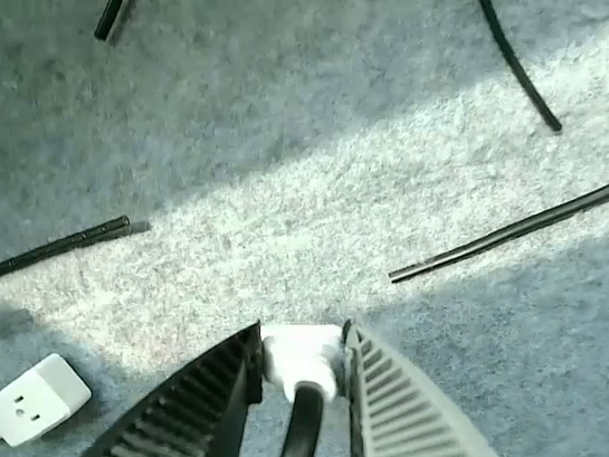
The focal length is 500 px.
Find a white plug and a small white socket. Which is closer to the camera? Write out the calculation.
White plug: pixel (300, 355), depth ≈ 12.9 cm
Small white socket: pixel (36, 398), depth ≈ 23.9 cm
Depths: 12.9 < 23.9
Closer to the camera: white plug
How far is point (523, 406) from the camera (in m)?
0.24
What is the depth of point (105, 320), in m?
0.25
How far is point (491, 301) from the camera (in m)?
0.23
